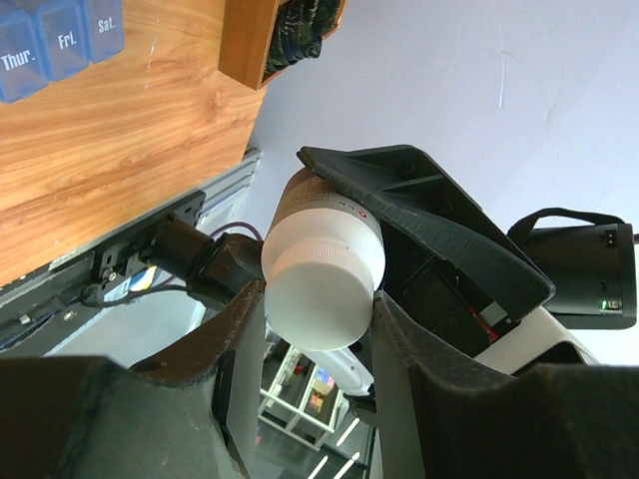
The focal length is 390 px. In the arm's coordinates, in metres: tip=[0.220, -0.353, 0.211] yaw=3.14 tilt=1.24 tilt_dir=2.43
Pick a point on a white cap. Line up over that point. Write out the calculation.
White cap: at (318, 296)
Going straight down, the gripper lands at: (270, 265)
Offset right in the image ≈ -0.001 m
Offset up in the image ≈ 0.017 m (measured parallel to the ground, though from here the point appears below the landing spot)
Image right, in the arm's axes = (cos(yaw), sin(yaw)) = (cos(3.14), sin(3.14)) = (-1.000, 0.002)
Image up, in the arm's axes = (-sin(yaw), cos(yaw)) = (-0.002, -1.000)
Move = offset right × image right + offset up × image up = -0.001 × (-1.000, 0.002) + 0.017 × (-0.002, -1.000) = (0.001, -0.017) m
Target = tip + move = (0.220, -0.353) + (0.001, -0.017) = (0.221, -0.370) m
Distance to move = √(0.001² + (-0.017)²) = 0.017 m
Lined up to begin with (within 0.02 m)? 0.017 < 0.02, so yes
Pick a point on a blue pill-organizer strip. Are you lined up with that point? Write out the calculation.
Blue pill-organizer strip: at (52, 39)
Going straight down, the gripper lands at: (270, 265)
Offset right in the image ≈ 0.051 m (measured parallel to the ground, though from here the point appears left of the landing spot)
Offset up in the image ≈ -0.040 m (measured parallel to the ground, though from here the point appears above the landing spot)
Image right, in the arm's axes = (cos(yaw), sin(yaw)) = (cos(3.14), sin(3.14)) = (-1.000, 0.002)
Image up, in the arm's axes = (-sin(yaw), cos(yaw)) = (-0.002, -1.000)
Move = offset right × image right + offset up × image up = 0.051 × (-1.000, 0.002) + (-0.040) × (-0.002, -1.000) = (-0.051, 0.040) m
Target = tip + move = (0.220, -0.353) + (-0.051, 0.040) = (0.169, -0.313) m
Distance to move = √((-0.051)² + 0.040²) = 0.065 m
Lined up (within 0.02 m)? 0.065 ≥ 0.02, so no
